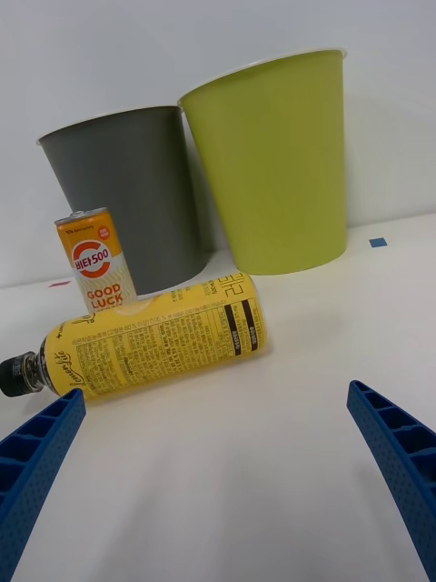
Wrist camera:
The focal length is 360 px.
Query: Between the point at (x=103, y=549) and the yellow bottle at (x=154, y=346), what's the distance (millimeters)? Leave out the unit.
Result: 122
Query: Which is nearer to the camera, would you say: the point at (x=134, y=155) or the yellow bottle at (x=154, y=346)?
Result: yellow bottle at (x=154, y=346)
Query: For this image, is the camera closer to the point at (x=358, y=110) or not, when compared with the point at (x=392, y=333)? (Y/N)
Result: N.
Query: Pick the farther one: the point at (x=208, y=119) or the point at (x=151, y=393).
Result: point at (x=208, y=119)
